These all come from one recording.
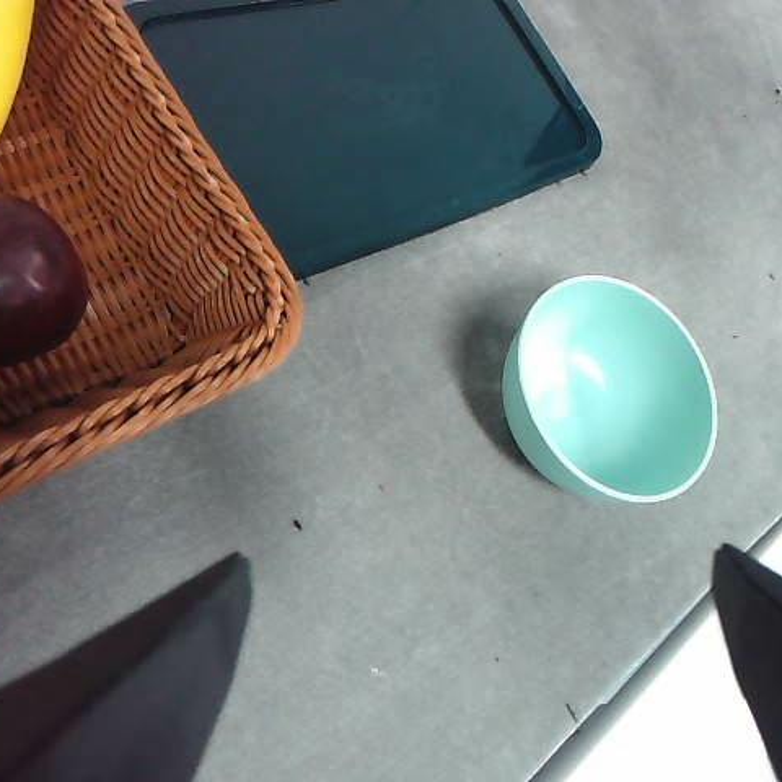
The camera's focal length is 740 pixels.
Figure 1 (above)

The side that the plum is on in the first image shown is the left.
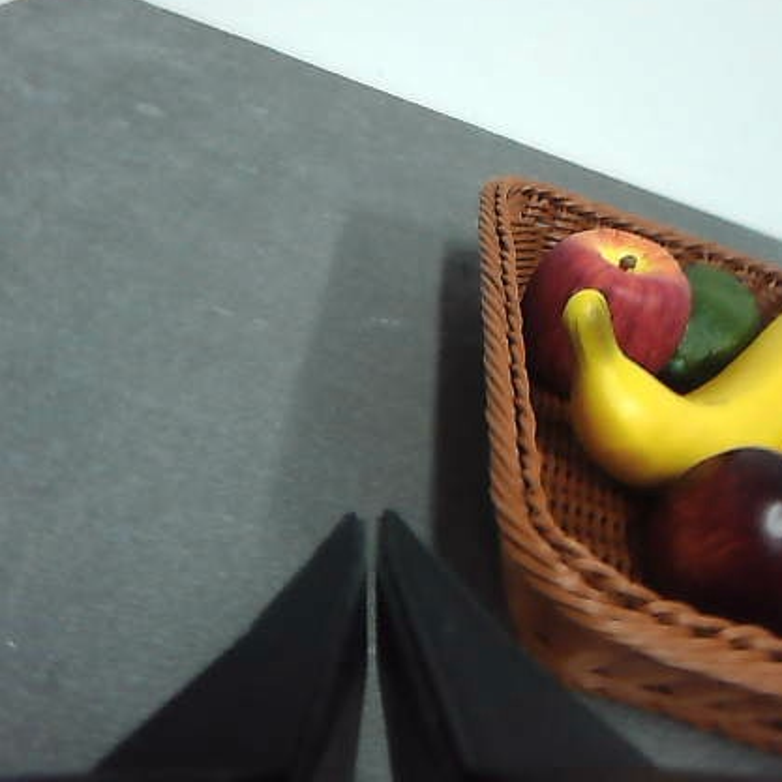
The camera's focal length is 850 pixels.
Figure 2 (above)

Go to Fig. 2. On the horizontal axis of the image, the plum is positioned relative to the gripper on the right.
